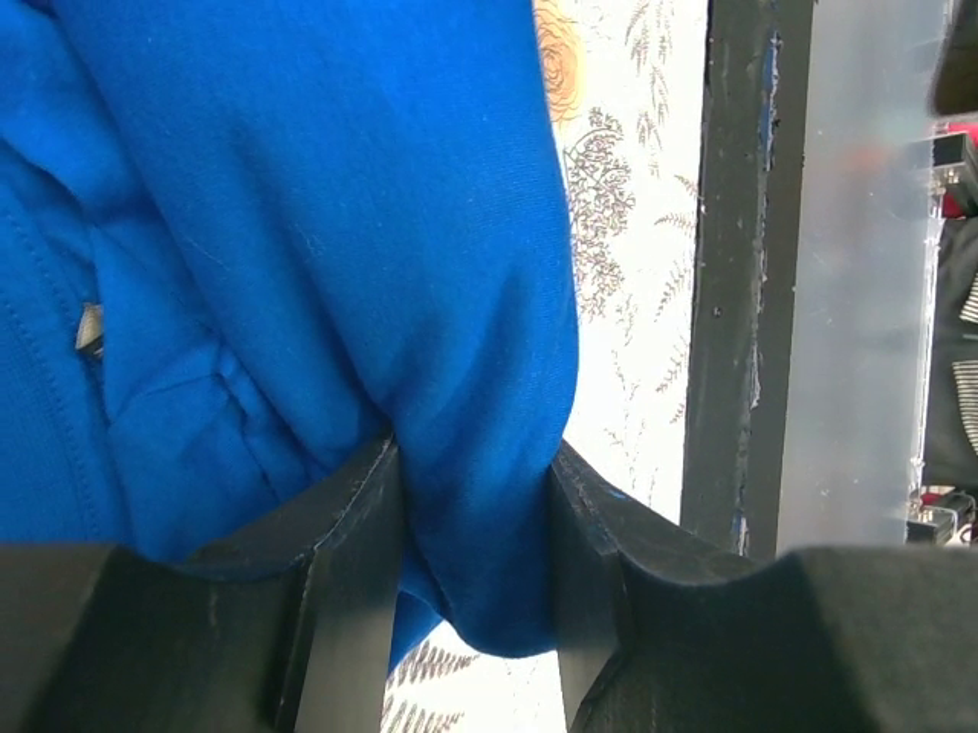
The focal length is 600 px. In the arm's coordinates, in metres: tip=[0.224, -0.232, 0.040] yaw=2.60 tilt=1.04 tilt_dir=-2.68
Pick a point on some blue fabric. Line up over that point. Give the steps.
Blue fabric: at (300, 197)
Spot straight below the gripper: (403, 430)
Error right in the picture ≈ -0.046 m
Error up in the picture ≈ 0.054 m
Picture right, in the arm's axes = (cos(yaw), sin(yaw)) = (cos(2.60), sin(2.60)) = (-0.857, 0.516)
Picture up, in the arm's axes = (-sin(yaw), cos(yaw)) = (-0.516, -0.857)
Move = error right × picture right + error up × picture up = -0.046 × (-0.857, 0.516) + 0.054 × (-0.516, -0.857) = (0.012, -0.070) m
Goal = tip + move = (0.224, -0.232) + (0.012, -0.070) = (0.236, -0.302) m
Length of the move = √(0.012² + (-0.070)²) = 0.071 m
Lined up to begin with (within 0.02 m)? 0.071 ≥ 0.02, so no
